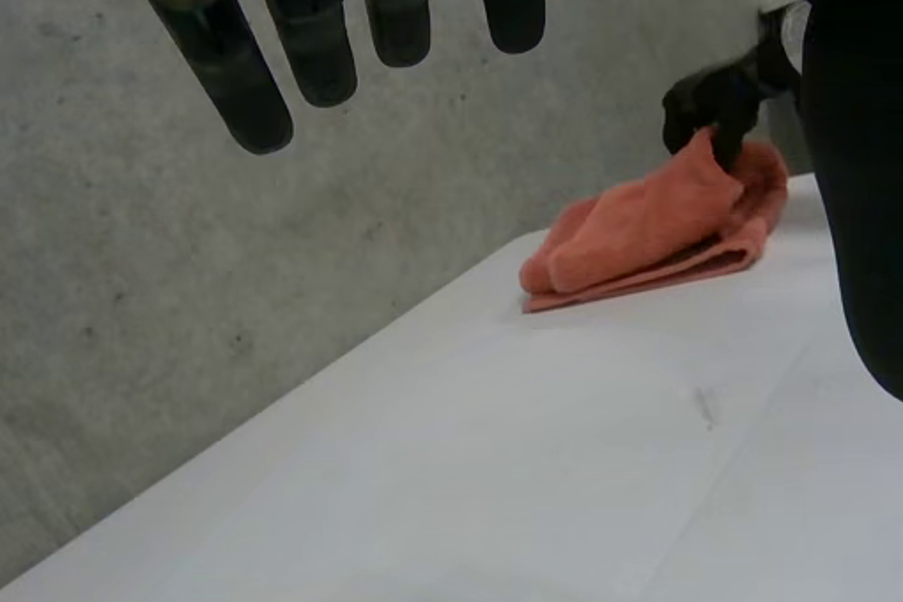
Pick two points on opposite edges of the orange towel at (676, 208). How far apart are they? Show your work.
Physical size ≈ 23.0 cm
Edges: (547, 235), (785, 187)
Apparent size = √((785 - 547)² + (235 - 187)²) = 243 px
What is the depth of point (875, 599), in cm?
23.8
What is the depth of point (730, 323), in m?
0.477
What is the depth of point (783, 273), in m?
0.516
